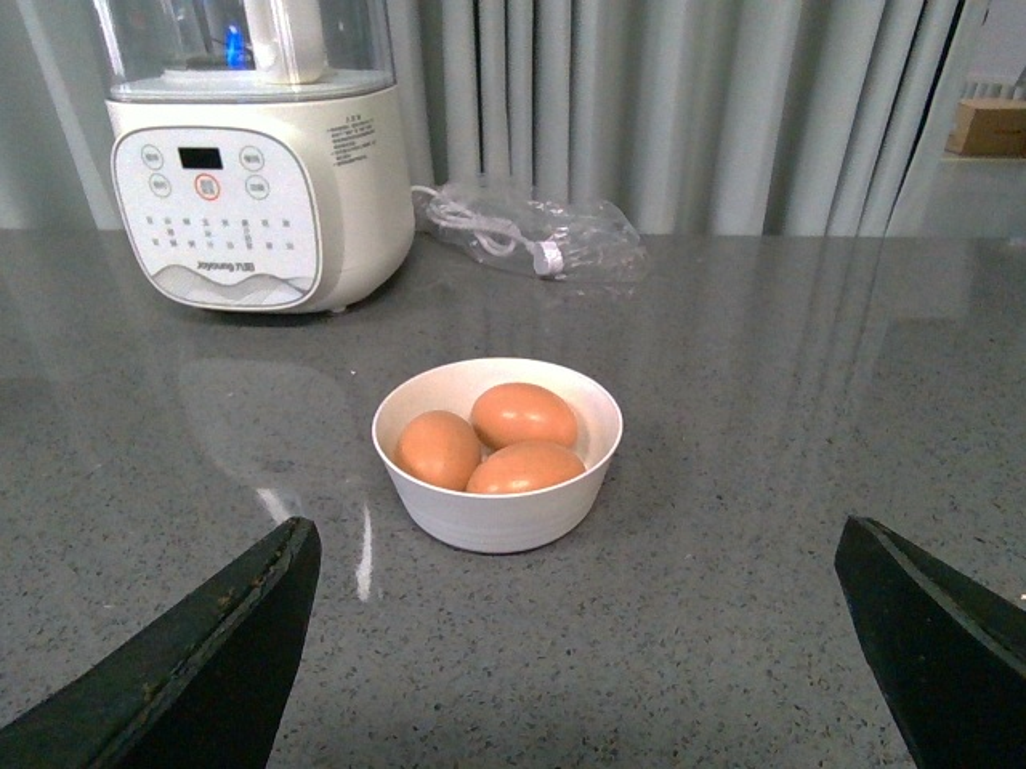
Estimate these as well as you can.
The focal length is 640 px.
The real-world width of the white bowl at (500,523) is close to 11 cm.
